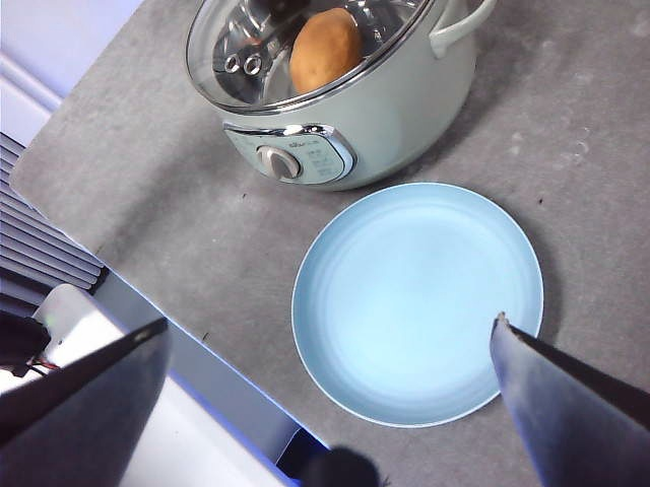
In this wrist-cam shot, is the plate at 417,255 on the left or the right side of the fingers?
Right, judging by the image.
Would moving the gripper 560 millimetres in its pointing direction leave it still before the orange-brown potato at 326,47?
no
fingertips to the plate at 417,255, forward component along the approach axis only? (Unit: millimetres) Roughly is fine.
Around 246 millimetres to go.
Side offset from my fingertips to the steamer at 386,132? (Unit: millimetres) Roughly is fine.
44 millimetres right, roughly.
